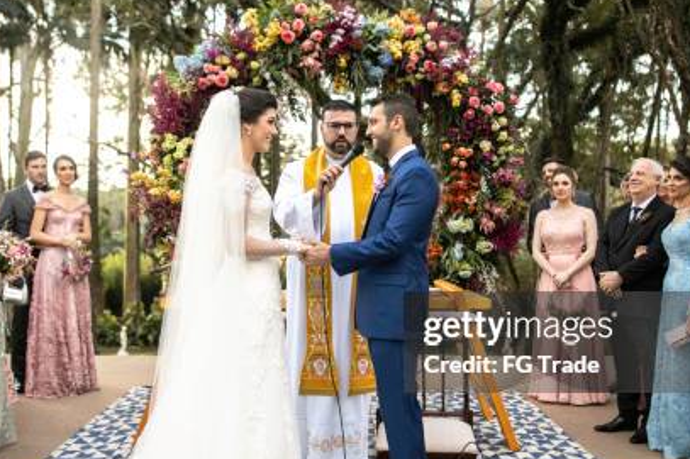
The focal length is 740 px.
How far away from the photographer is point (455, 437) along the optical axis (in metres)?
4.77

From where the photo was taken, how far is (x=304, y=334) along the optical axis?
15.0ft

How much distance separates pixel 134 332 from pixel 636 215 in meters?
8.07

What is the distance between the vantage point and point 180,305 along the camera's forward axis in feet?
11.9

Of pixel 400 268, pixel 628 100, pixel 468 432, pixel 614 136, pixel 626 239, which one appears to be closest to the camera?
pixel 400 268

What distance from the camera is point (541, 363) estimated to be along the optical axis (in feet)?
24.8

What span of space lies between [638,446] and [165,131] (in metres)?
4.19

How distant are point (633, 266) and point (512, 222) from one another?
3.16ft

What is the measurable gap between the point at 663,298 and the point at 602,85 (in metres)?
7.19

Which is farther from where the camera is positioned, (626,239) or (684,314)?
(626,239)

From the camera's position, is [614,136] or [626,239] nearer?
[626,239]

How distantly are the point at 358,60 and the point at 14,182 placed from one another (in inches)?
1107

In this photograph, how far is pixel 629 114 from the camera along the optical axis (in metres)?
15.9

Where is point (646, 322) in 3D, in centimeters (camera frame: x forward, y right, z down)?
(609, 242, 75)

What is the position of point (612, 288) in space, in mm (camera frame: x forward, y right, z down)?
(5908, 2089, 463)

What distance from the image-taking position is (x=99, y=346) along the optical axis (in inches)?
455

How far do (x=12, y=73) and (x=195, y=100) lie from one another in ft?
85.3

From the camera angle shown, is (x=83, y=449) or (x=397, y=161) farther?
(x=83, y=449)

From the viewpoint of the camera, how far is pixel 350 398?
4.52 meters

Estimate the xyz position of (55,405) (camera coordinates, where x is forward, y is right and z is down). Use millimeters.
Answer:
(6573, -2612, 1588)

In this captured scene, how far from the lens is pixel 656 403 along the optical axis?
17.9 ft

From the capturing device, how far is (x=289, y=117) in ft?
19.4

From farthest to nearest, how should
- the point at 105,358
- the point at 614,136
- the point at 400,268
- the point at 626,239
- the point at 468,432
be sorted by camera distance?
the point at 614,136 > the point at 105,358 > the point at 626,239 > the point at 468,432 > the point at 400,268
